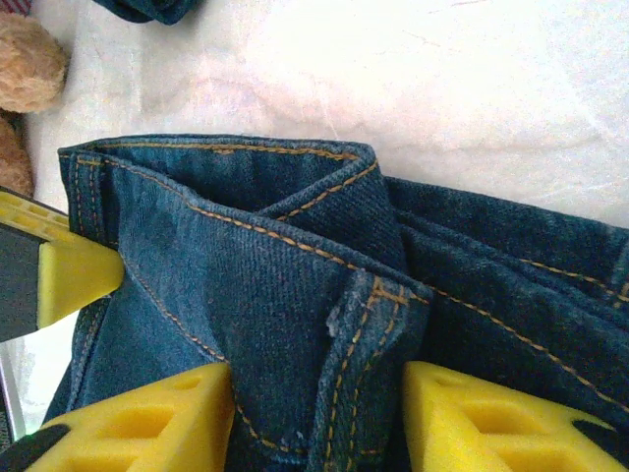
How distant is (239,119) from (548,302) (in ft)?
0.417

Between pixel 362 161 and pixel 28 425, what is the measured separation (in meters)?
0.393

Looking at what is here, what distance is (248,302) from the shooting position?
78mm

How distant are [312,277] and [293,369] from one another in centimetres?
1.8

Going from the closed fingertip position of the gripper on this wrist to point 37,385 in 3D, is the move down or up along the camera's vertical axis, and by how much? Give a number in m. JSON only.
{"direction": "down", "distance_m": 0.087}

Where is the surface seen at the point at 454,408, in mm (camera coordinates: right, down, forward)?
(25, 30, 67)

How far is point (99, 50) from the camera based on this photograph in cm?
25.2

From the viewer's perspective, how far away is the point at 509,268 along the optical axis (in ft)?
0.271

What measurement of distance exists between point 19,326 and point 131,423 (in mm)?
106

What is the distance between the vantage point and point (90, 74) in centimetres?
26.1

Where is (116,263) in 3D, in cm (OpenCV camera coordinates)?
(-8.5, 1.1, 16.8)

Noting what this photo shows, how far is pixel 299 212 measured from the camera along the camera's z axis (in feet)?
0.271

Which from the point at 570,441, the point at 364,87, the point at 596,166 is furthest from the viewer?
the point at 364,87

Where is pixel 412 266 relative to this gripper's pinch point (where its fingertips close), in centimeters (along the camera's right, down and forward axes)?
(2.3, -2.8, 0.0)

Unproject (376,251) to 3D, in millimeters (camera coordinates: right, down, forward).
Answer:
(15, 3, 86)

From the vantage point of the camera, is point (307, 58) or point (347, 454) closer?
point (347, 454)

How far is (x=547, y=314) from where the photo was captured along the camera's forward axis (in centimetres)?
7.5

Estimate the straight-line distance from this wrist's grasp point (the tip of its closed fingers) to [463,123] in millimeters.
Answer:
75

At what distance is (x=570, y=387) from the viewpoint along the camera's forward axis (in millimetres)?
73

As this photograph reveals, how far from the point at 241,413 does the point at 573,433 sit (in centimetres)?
5.9

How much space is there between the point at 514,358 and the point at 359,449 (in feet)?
0.122

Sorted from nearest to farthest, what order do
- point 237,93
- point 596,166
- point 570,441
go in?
point 570,441 → point 596,166 → point 237,93

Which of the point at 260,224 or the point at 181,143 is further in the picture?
the point at 181,143

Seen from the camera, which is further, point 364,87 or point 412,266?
point 364,87

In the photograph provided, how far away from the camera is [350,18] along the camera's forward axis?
0.404ft

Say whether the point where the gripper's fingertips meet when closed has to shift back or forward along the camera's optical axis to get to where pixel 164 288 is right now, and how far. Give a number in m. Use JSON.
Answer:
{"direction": "forward", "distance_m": 0.033}

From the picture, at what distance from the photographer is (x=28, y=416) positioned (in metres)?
0.329
